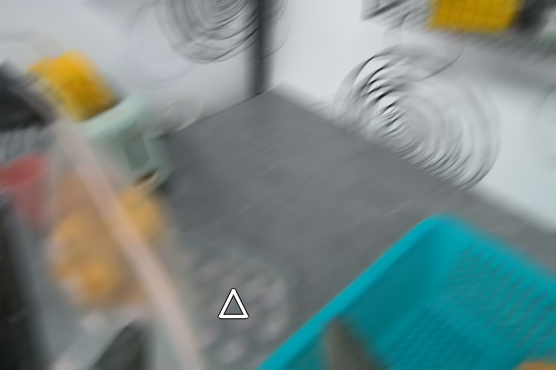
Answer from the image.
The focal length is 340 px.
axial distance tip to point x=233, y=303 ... 10.2 inches
